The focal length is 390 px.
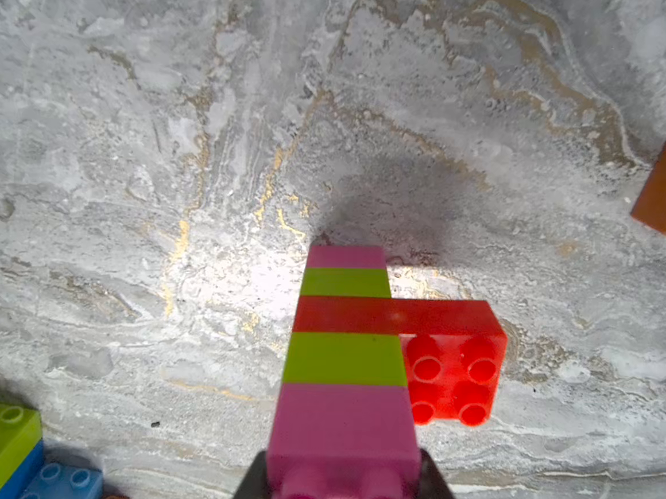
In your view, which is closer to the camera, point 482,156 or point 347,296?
point 347,296

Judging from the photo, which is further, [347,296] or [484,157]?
[484,157]

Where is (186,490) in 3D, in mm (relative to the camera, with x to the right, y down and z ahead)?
(-85, 131, 227)

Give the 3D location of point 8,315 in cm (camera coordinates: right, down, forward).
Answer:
(-14.8, 2.8, 18.2)

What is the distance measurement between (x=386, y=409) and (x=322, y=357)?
0.073 ft

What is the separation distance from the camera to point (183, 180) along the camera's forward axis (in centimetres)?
15.3

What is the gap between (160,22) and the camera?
0.132 m

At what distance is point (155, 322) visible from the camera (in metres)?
0.181

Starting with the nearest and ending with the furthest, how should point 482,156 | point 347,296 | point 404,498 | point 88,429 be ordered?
point 404,498 → point 347,296 → point 482,156 → point 88,429

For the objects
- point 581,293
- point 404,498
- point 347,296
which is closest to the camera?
point 404,498

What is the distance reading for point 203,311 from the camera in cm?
17.7

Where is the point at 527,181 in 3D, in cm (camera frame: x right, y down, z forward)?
(7.6, -2.5, 14.8)

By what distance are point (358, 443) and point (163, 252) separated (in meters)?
0.122

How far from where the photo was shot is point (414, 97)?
0.453 feet

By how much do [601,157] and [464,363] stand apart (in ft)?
0.314

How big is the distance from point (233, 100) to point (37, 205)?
92 mm

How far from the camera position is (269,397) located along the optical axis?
0.196 metres

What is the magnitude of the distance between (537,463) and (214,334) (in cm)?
18.7

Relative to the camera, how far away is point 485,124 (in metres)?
0.141

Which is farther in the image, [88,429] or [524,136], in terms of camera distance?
[88,429]

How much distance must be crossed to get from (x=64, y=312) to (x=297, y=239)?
0.373 feet

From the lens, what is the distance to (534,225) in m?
0.155

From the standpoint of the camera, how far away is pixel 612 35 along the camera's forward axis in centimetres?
12.8
